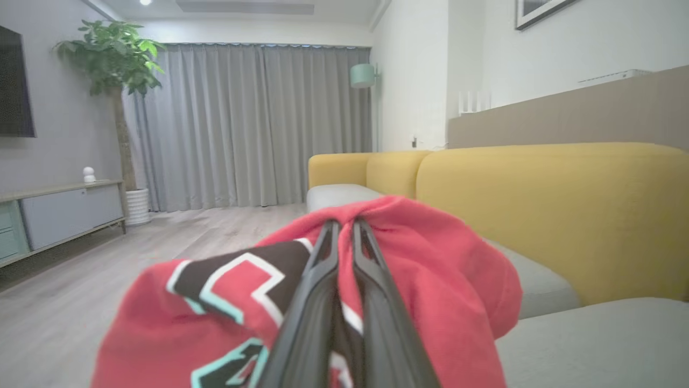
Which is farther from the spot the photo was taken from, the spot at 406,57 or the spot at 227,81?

Ranking the spot at 406,57 and the spot at 227,81 by depth, the farther comes out as the spot at 227,81.

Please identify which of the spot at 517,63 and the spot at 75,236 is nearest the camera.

Between the spot at 75,236 and the spot at 517,63, the nearer to the camera turns out to be the spot at 517,63.

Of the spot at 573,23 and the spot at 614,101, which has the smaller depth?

In the depth comparison of the spot at 573,23 and the spot at 614,101, the closer one is the spot at 614,101.

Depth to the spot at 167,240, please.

The spot at 167,240 has a depth from the camera of 2.13 m.

